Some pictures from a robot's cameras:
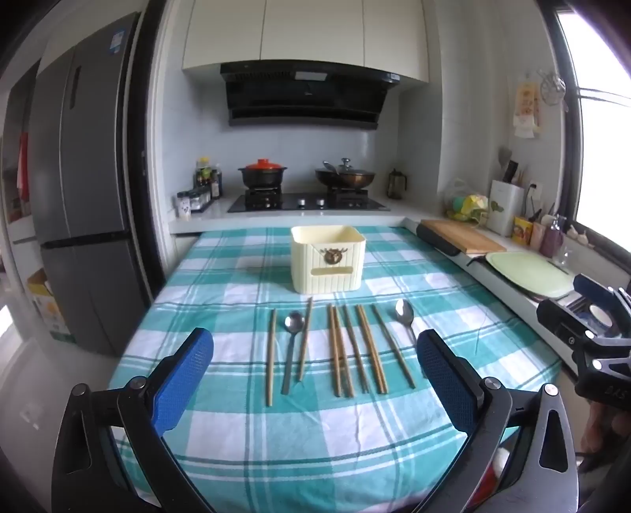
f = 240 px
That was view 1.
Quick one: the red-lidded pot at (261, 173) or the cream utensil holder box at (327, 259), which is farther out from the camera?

red-lidded pot

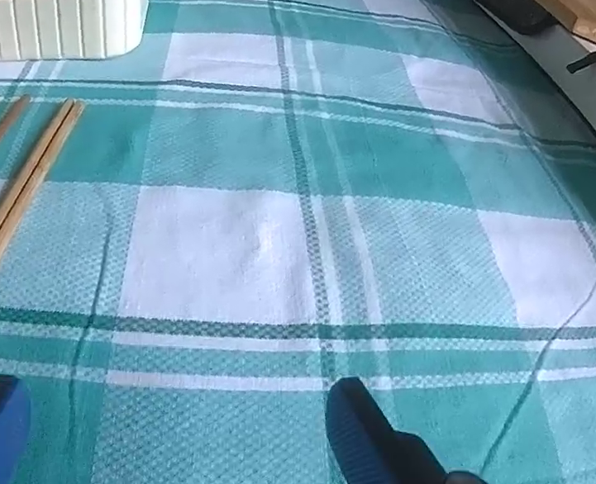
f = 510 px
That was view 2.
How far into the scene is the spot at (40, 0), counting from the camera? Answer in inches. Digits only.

10.5

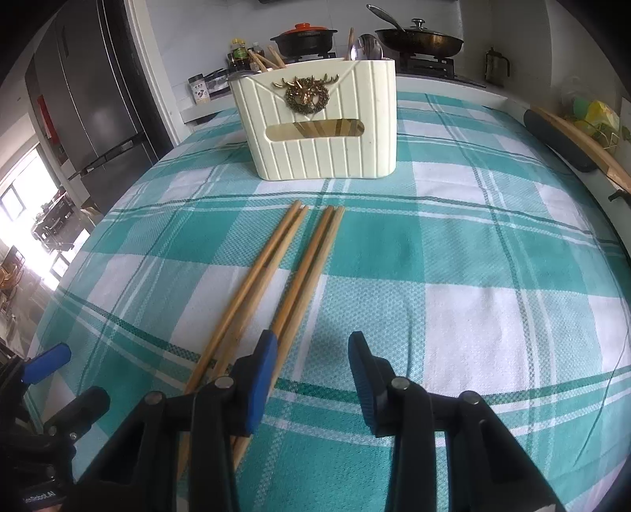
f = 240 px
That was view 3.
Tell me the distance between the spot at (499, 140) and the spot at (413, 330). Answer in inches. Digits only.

16.2

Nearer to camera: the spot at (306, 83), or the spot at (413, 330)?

spot at (413, 330)

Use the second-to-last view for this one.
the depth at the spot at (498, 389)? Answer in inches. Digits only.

7.7

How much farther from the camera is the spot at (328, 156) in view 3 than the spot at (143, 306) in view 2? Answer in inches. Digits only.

1.4

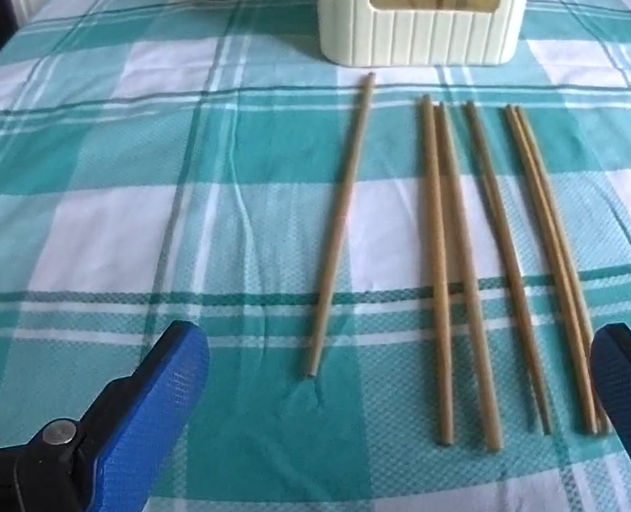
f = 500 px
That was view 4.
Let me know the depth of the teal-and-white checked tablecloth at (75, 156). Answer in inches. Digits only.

12.3

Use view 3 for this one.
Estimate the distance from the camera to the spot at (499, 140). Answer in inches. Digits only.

11.2

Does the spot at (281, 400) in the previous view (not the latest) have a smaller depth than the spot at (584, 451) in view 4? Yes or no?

yes

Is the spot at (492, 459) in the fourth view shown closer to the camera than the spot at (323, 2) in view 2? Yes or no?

yes

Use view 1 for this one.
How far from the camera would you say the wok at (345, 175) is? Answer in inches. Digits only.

43.2

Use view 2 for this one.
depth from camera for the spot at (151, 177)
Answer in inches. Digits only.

9.3

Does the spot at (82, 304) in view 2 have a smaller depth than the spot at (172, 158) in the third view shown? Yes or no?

yes

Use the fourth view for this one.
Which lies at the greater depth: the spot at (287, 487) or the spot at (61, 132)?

spot at (61, 132)

